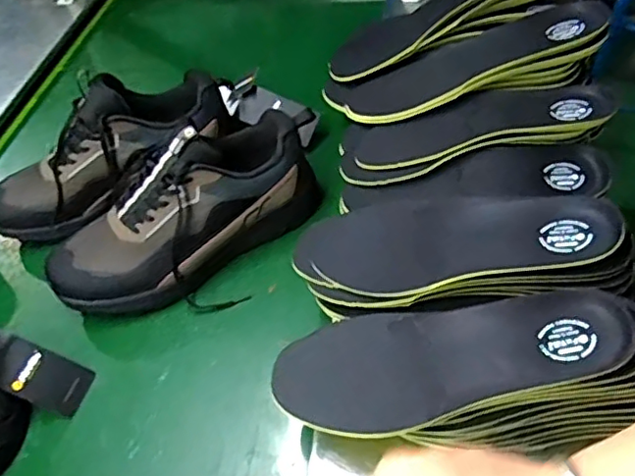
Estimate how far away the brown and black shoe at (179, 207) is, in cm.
65.3
